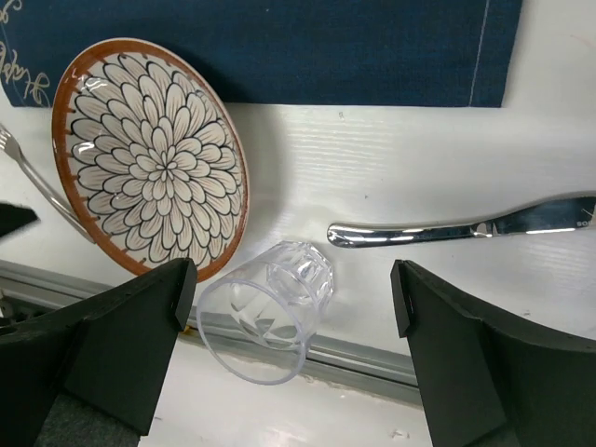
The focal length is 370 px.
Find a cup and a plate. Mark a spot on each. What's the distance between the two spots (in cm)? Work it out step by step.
Cup: pixel (259, 314), depth ≈ 35.3 cm
Plate: pixel (150, 155), depth ≈ 33.1 cm
Offset in the image plane ≈ 17.8 cm
Depth offset = 35.3 − 33.1 = 2.2 cm
Total distance = √(offset in the image plane² + depth offset²) = √(17.8² + 2.2²) = 17.9 cm
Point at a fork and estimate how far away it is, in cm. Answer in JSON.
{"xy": [9, 146], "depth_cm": 40.6}
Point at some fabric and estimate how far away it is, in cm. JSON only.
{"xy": [280, 51], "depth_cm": 25.5}
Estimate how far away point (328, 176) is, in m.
0.279
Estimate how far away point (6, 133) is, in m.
0.400
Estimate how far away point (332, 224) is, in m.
0.291
